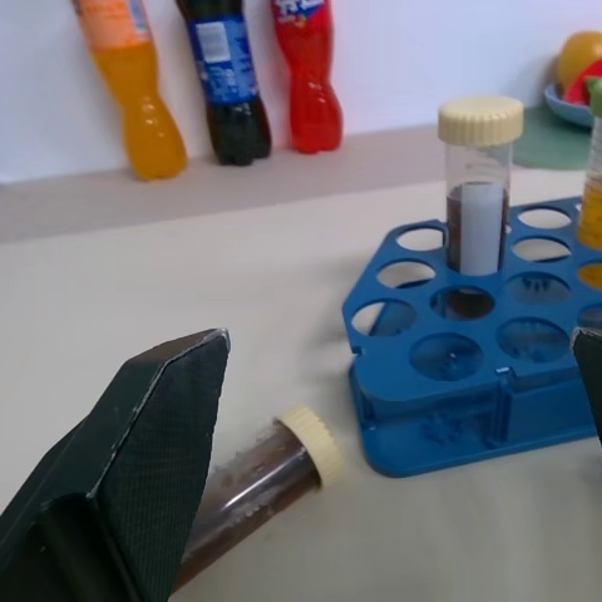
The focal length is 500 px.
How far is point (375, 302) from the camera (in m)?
0.23
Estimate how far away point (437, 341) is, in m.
0.20
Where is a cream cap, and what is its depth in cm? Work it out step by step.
Location: (314, 445)
Endpoints: (294, 409), (337, 477)
Apparent span = √((337 − 294)² + (477 − 409)²) = 80 px
True span ≈ 3.0 cm
Distance from the camera = focal length × true span / apparent span = 500 × 3.0 / 80 = 18.8 cm
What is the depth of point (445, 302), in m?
0.23
